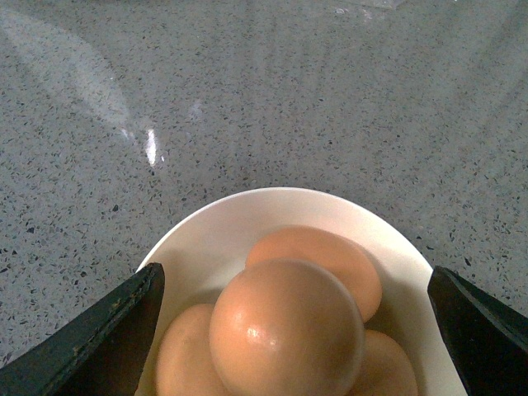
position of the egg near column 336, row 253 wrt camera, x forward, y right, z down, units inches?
(5.1, 1.1, 0.8)
